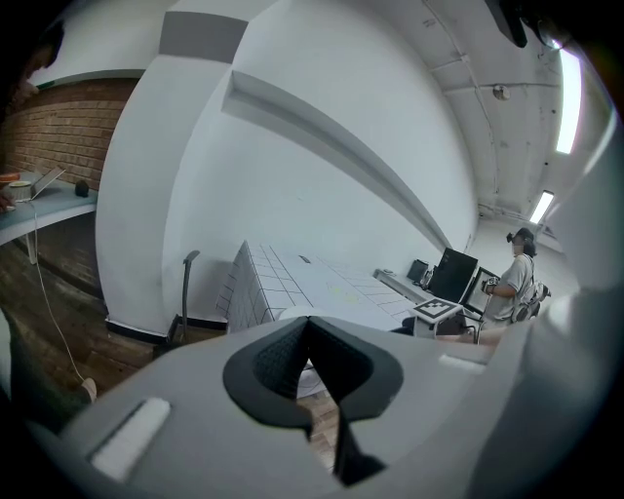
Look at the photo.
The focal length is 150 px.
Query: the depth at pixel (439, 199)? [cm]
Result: 115.6
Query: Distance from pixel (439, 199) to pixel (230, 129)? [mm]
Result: 1758
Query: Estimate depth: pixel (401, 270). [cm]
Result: 137.8
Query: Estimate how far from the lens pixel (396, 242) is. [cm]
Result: 118.1
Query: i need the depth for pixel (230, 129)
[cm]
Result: 48.0
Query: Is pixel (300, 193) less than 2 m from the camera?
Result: Yes
